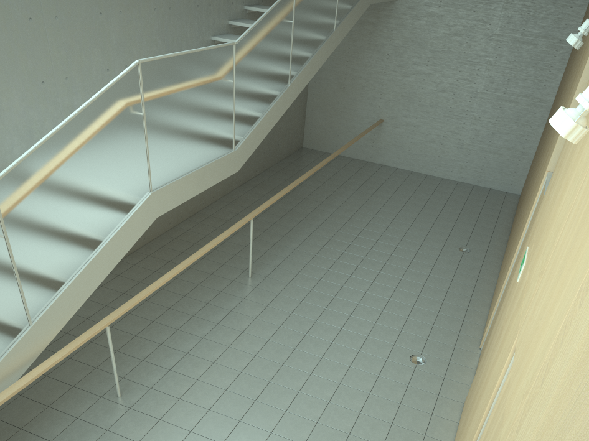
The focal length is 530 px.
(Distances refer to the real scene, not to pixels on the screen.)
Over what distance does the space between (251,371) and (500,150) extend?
774cm

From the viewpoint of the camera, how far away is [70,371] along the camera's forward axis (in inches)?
199

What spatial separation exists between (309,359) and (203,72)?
291 centimetres

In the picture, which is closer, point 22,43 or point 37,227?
point 37,227

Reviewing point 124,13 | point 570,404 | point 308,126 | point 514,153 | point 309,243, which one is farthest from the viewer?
point 308,126

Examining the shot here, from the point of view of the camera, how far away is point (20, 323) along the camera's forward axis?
147 inches

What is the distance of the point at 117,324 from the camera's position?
5846 millimetres

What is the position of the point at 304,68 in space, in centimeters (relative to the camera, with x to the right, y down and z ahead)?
(13, -185, 760)

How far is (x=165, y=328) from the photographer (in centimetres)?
585

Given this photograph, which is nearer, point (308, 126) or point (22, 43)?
point (22, 43)

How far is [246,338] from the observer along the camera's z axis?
19.0 ft

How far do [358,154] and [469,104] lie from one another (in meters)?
2.39

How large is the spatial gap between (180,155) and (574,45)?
130 inches

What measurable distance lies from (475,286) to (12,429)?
590 cm

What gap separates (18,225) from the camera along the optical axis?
365cm

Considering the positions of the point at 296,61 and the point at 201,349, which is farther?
the point at 296,61

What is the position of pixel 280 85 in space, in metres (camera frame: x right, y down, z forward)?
(-0.16, -1.54, 7.08)

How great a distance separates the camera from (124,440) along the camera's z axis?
425 centimetres

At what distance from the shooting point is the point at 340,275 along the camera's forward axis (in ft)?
24.0

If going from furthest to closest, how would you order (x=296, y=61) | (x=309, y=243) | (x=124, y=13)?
(x=309, y=243)
(x=296, y=61)
(x=124, y=13)

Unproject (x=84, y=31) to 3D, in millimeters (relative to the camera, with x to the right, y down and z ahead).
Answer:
(-2116, -1820, 6171)

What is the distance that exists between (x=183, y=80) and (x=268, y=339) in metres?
2.62

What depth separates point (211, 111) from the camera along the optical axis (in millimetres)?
5688
